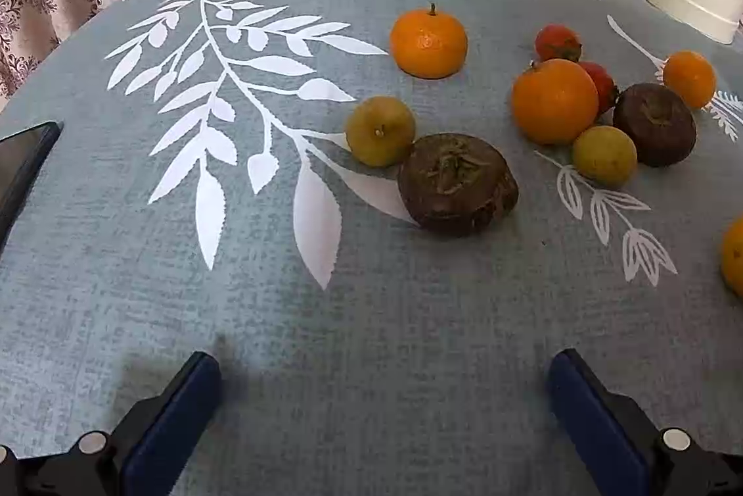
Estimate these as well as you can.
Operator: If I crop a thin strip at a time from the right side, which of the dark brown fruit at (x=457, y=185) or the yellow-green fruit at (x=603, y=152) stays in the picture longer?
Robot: the dark brown fruit
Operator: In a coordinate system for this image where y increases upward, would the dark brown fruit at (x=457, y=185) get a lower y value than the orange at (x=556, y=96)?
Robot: yes
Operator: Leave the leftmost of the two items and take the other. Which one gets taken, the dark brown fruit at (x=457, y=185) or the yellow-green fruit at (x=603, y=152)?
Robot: the yellow-green fruit
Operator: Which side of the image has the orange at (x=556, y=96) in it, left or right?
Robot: right
